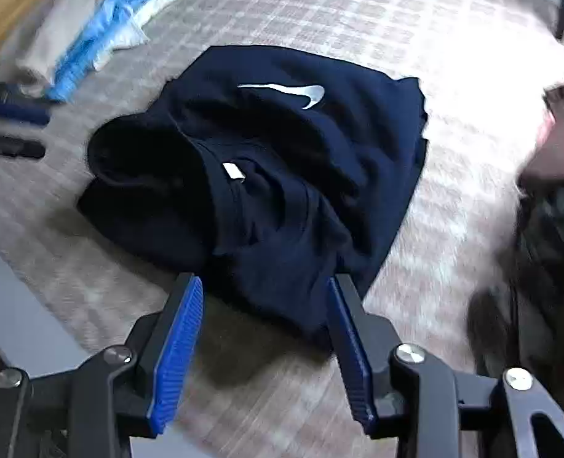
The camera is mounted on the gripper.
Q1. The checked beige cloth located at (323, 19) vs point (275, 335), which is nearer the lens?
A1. Point (275, 335) is nearer.

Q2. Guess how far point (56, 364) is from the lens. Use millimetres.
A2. About 268 millimetres.

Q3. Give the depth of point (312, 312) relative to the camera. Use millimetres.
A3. The camera is 252 millimetres from point (312, 312).

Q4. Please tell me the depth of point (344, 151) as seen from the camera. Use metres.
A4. Roughly 0.301 metres from the viewpoint.

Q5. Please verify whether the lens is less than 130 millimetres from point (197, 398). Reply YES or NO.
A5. NO

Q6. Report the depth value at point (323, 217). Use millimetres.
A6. Looks like 278 millimetres.

